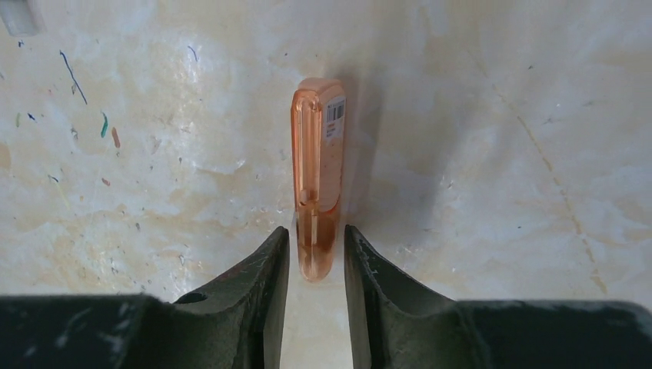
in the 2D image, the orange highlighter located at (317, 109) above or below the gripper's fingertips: above
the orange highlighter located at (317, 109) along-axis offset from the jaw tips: 13 millimeters
